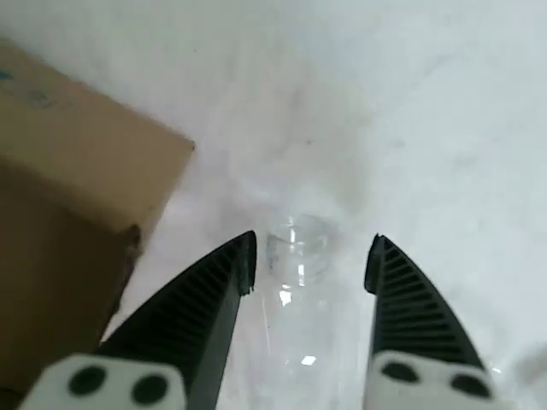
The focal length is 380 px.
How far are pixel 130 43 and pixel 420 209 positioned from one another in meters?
0.10

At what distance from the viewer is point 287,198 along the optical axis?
0.414 ft

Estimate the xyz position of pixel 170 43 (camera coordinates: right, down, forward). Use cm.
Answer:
(-3.1, -4.6, 10.9)

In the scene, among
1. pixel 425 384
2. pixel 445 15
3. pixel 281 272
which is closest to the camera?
pixel 425 384

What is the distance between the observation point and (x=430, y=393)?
0.07 m

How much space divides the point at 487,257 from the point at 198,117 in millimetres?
108

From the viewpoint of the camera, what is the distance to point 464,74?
111 millimetres

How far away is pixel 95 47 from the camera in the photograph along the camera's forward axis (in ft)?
0.36

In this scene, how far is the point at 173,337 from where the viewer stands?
90mm

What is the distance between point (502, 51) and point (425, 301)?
0.07 metres

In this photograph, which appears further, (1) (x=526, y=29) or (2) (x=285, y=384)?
(2) (x=285, y=384)

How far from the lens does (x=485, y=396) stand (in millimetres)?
69

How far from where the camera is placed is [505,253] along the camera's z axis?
0.438ft

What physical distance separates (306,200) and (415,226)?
0.04 metres

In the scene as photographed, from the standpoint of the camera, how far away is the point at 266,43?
4.29 inches

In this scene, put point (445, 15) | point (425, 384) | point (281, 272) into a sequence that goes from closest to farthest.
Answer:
1. point (425, 384)
2. point (445, 15)
3. point (281, 272)

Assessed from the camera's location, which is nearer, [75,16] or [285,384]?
[75,16]

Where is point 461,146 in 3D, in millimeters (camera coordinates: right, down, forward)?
(55, -18, 119)

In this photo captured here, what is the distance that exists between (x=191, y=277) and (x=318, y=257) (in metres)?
0.05

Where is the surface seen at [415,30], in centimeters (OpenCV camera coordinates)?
(3.7, -4.9, 10.7)

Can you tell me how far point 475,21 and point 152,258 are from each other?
12.4 cm

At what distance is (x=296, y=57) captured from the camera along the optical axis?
110 mm
